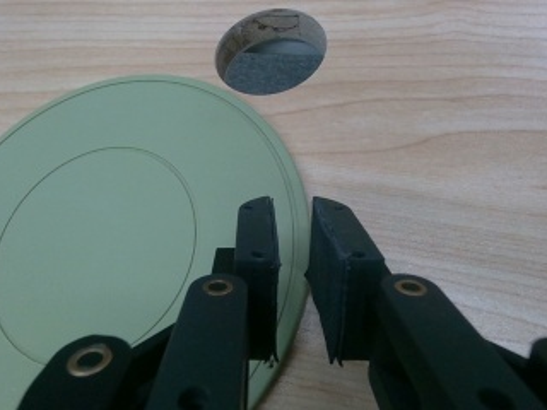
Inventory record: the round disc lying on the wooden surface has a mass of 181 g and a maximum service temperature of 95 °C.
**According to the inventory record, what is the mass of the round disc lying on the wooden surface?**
The mass of the round disc is 181 g.

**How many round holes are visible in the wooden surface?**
One hole.

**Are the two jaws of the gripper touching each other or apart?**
The two jaws of the gripper are apart, with a narrow gap between them.

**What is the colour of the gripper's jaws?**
The gripper's jaws are black.

**If I'm looking through this camera, how far away is the plate at (94, 248) (cm)? No need to be exact.**
12

